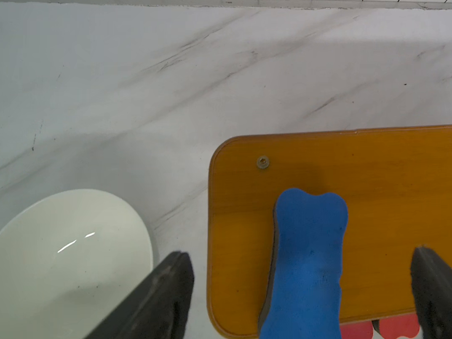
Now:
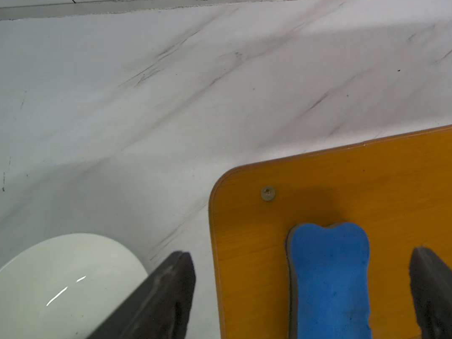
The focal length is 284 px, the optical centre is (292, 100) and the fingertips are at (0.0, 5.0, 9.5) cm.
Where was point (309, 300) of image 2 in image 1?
[287, 253]
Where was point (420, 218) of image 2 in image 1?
[402, 205]
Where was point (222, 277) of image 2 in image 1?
[214, 229]
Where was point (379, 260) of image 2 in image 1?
[360, 236]
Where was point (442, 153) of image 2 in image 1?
[430, 149]
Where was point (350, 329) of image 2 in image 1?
[321, 285]
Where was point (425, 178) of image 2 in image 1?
[410, 169]
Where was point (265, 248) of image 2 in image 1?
[255, 210]
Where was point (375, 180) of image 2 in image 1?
[362, 164]
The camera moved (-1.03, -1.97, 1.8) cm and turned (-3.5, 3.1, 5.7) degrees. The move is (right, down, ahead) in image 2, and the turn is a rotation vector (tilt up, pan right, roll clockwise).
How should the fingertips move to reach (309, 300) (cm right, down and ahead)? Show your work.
In image 1: (287, 253)
Lens distortion: small
With the camera's turn undone = (287, 253) rotated by (3.5, -3.1, -5.7) degrees = (286, 232)
Shift in y = 232 - 300 = -68 px
Pixels from centre = 232 - 100 = 132 px
Depth = (focal length * move down - pixels from centre * move ahead) / shift = (284 * (-1.97) - 132 * 1.8) / (-68) = (-559.48 - 237.6) / (-68) = -797.08 / (-68) = 11.7 cm
Right of the camera ≈ 0.7 cm
Down from the camera ≈ 7.7 cm
Offset = (right, down, depth) - fingertips = (0.7, 7.7, 11.7) - (0.0, 5.0, 9.5) = (0.7, 2.7, 2.2) cm
Between the fingers? no
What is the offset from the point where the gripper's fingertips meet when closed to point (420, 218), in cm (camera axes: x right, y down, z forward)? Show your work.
In image 1: (402, 205)
Lens distortion: small
With the camera's turn undone = (402, 205) rotated by (3.5, -3.1, -5.7) degrees = (391, 174)
Shift in y = 174 - 218 = -44 px
Pixels from centre = 174 - 100 = 74 px
Depth = (focal length * move down - pixels from centre * move ahead) / shift = (284 * (-1.97) - 74 * 1.8) / (-44) = (-559.48 - 133.2) / (-44) = -692.68 / (-44) = 15.7 cm
Right of the camera ≈ 7.0 cm
Down from the camera ≈ 6.1 cm
Offset = (right, down, depth) - fingertips = (7.0, 6.1, 15.7) - (0.0, 5.0, 9.5) = (7.0, 1.1, 6.2) cm
Between the fingers? no
